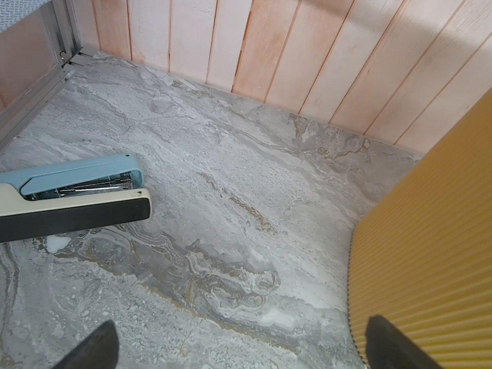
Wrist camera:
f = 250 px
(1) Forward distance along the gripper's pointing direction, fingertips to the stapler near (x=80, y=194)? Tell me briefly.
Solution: Looks like 15.0 centimetres.
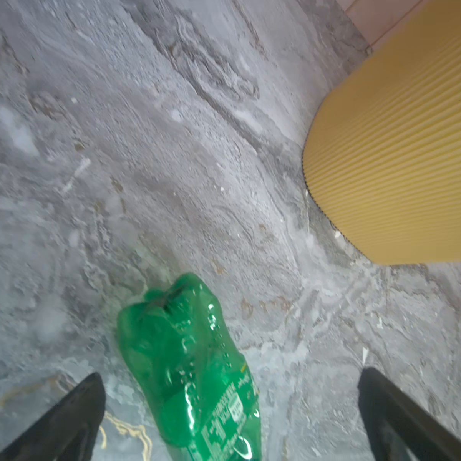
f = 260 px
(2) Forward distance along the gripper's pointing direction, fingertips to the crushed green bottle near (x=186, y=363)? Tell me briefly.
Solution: Looks like 3.6 centimetres.
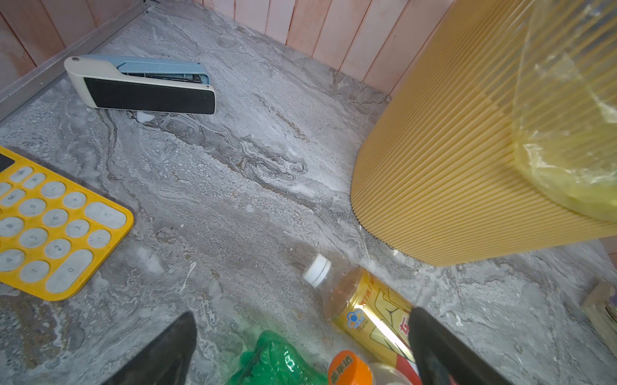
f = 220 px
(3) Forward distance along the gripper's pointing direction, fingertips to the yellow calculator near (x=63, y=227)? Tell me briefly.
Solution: Looks like 10.4 centimetres.
